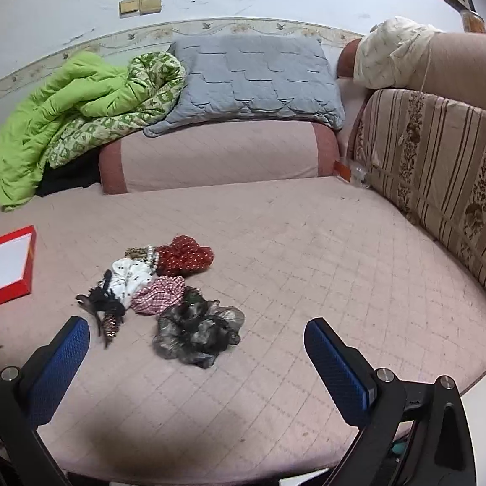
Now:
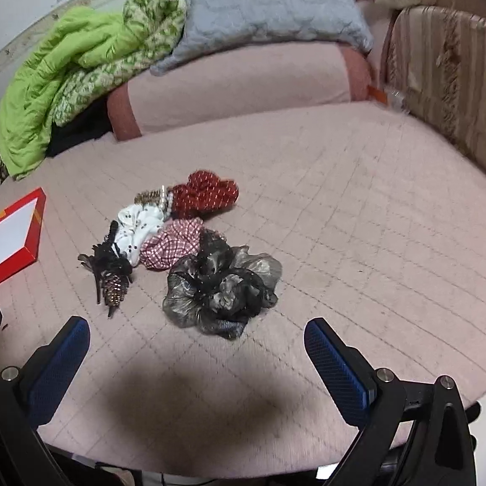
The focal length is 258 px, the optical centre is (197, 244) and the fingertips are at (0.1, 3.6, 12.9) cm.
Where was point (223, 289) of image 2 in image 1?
[200, 330]
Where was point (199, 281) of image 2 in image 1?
[183, 323]
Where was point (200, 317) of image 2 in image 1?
[182, 351]
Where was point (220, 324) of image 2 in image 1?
[197, 355]
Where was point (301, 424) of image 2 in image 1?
[261, 432]
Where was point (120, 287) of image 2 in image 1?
[115, 325]
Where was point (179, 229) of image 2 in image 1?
[165, 284]
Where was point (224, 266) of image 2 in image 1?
[201, 314]
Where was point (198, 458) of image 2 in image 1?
[179, 459]
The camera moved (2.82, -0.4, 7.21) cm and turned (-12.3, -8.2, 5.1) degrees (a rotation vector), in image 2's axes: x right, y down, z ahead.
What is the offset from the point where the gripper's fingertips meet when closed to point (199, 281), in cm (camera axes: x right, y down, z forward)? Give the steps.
Match in image 1: (183, 323)
Lens distortion: small
Without the rotation = (183, 323) rotated by (12.3, 8.2, -5.1) degrees = (224, 265)
Disparity in x = 224 - 199 = 25 px
Pixels from centre = 224 - 197 = 27 px
Depth = (focal length * move right - pixels from centre * move ahead) / disparity = (258 * 2.82 - 27 * 7.21) / 25 = (727.56 - 194.67) / 25 = 532.89 / 25 = 21.3 cm
Right of the camera = (x - centre x) * depth / focal length = (199 - 197) * 21.3 / 258 = 0.2 cm
Down from the camera = (y - centre y) * depth / focal length = (281 - 244) * 21.3 / 258 = 3.1 cm
From the fingertips = (right, down, depth) - fingertips = (0.2, 3.1, 21.3) - (0.1, 3.6, 12.9) = (0.1, -0.5, 8.4) cm
Between the fingers? no
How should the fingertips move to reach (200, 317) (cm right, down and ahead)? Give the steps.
Match in image 1: (182, 351)
Lens distortion: too large to triangulate
Depth by eye ≈ 20.3 cm
Right of the camera ≈ 0.3 cm
Down from the camera ≈ 6.0 cm
From the fingertips = (right, down, depth) - fingertips = (0.3, 6.0, 20.3) - (0.1, 3.6, 12.9) = (0.2, 2.4, 7.4) cm
Between the fingers? no
